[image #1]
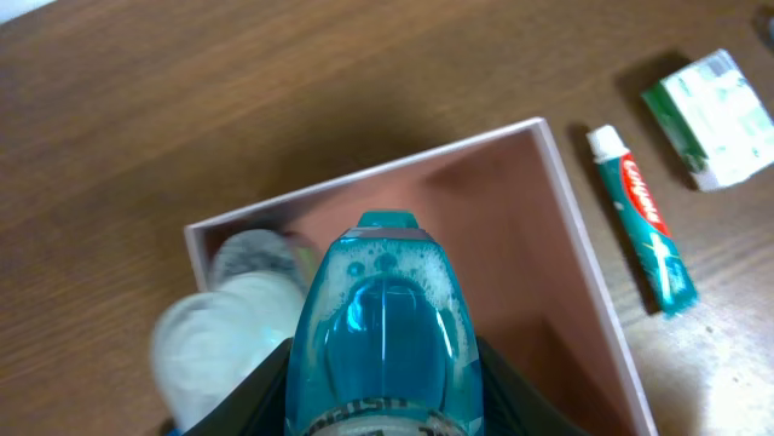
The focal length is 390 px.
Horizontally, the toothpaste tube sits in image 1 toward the right.
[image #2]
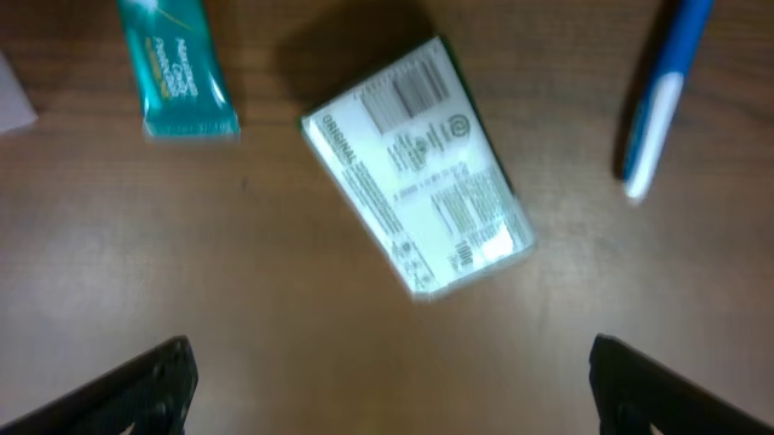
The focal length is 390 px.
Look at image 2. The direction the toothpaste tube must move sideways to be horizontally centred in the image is right.
